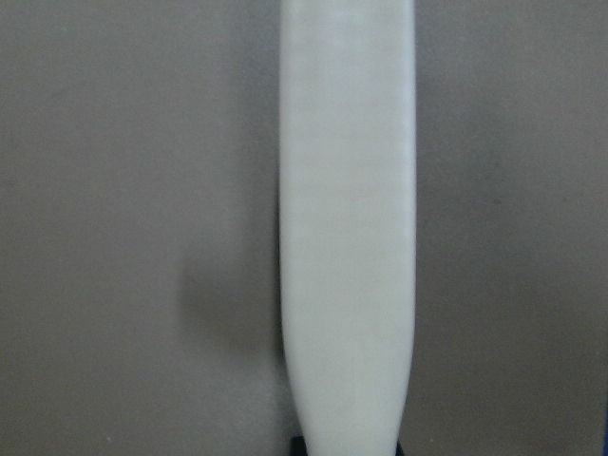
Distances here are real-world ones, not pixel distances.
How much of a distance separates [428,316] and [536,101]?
4.35 inches

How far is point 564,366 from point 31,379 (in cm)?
24.5

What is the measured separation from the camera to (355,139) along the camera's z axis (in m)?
0.126

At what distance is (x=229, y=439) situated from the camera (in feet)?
0.659

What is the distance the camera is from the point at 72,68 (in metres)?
0.208

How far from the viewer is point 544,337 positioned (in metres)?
0.199

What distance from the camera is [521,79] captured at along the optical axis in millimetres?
202

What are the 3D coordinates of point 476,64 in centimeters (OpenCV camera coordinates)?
(7.9, -7.5, 20.2)

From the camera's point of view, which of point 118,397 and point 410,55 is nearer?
point 410,55

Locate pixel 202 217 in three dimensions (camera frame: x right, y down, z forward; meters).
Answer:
(-0.048, -0.004, 0.205)

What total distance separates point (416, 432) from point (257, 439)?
0.236ft

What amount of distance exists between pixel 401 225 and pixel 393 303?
2.3 centimetres

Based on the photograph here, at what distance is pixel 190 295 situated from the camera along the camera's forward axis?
0.204 metres

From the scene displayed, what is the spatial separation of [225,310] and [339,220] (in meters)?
0.099

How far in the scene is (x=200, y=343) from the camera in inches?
8.00

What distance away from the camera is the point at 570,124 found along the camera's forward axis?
0.201 m

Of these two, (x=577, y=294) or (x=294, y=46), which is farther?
(x=577, y=294)

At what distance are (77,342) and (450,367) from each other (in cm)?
17.3

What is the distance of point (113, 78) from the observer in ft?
0.682

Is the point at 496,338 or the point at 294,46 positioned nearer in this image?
the point at 294,46

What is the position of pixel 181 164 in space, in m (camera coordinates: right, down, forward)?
(-0.058, -0.029, 0.206)
